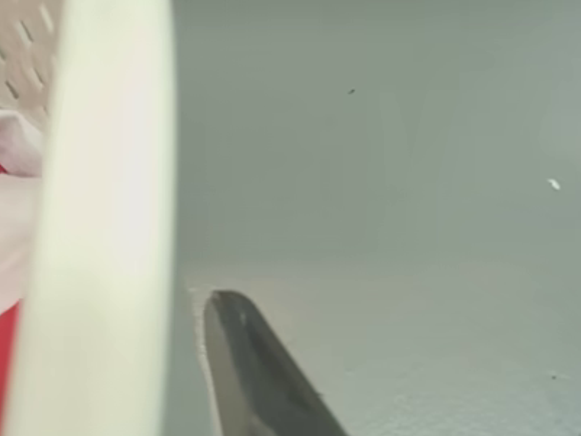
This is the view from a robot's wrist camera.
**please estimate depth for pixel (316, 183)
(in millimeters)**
205 millimeters

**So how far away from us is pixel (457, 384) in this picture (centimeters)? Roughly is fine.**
19 centimeters

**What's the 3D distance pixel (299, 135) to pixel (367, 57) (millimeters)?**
30 millimeters

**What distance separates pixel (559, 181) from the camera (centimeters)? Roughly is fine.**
21 centimeters

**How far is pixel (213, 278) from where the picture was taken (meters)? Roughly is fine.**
0.19 meters

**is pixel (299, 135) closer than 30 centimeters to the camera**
yep

